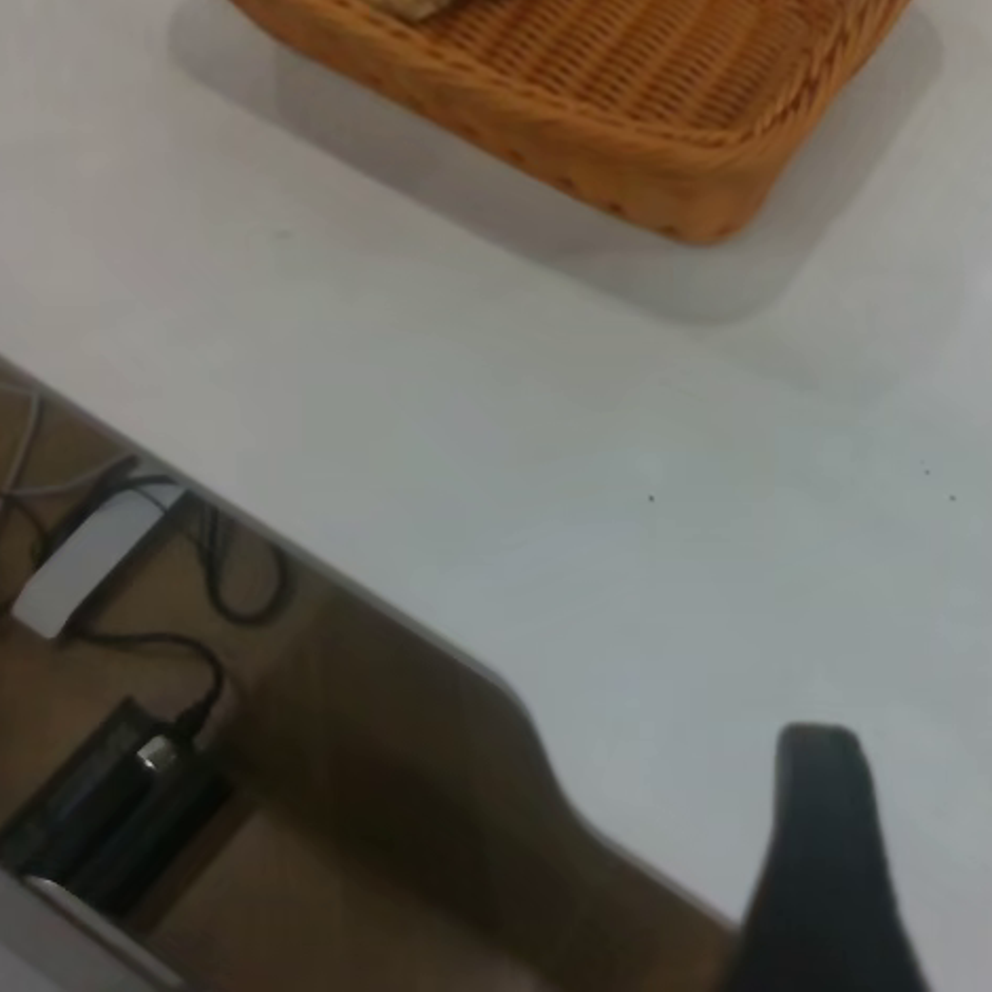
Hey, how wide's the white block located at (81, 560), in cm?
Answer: 6.0cm
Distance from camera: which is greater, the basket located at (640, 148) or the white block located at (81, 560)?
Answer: the white block
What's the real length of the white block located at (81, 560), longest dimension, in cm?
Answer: 18.1cm
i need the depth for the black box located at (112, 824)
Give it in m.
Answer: 1.170m
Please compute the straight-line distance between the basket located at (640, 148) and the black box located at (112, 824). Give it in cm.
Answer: 97.4cm
